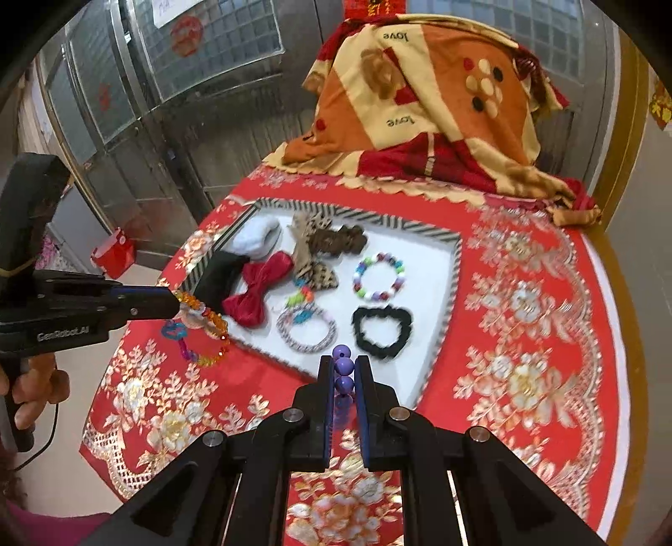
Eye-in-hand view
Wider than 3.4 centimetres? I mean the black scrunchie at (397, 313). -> Yes
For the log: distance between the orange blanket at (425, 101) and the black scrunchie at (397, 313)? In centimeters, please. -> 45.2
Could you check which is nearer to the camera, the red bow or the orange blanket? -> red bow
